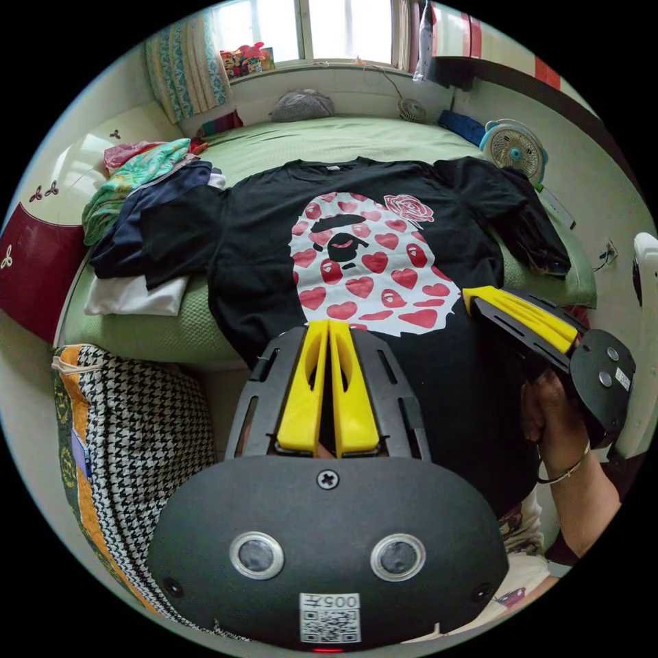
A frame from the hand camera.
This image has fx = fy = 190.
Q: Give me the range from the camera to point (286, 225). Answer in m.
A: 0.313 m.
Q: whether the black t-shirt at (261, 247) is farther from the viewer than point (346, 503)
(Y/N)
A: Y.
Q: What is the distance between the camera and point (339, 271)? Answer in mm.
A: 279 mm.
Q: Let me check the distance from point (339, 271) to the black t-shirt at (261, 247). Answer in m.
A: 0.144 m.
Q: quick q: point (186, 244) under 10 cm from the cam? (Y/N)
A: N.
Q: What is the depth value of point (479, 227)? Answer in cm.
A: 28.8 cm.
